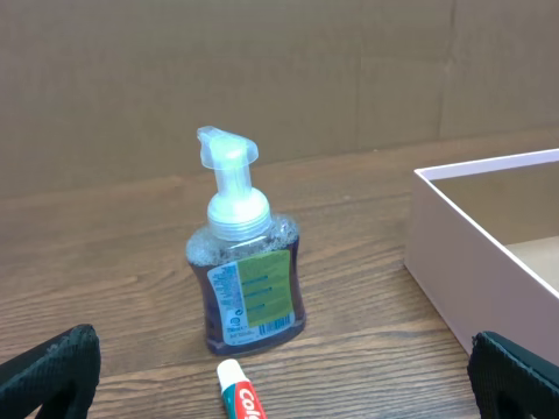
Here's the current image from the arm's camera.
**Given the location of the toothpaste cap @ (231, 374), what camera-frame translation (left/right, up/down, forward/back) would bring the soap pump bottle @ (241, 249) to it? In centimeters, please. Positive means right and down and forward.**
-0.9, 8.8, 1.0

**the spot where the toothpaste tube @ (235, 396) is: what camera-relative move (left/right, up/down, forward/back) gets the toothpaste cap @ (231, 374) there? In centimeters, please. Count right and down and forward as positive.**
0.6, 0.7, -1.7

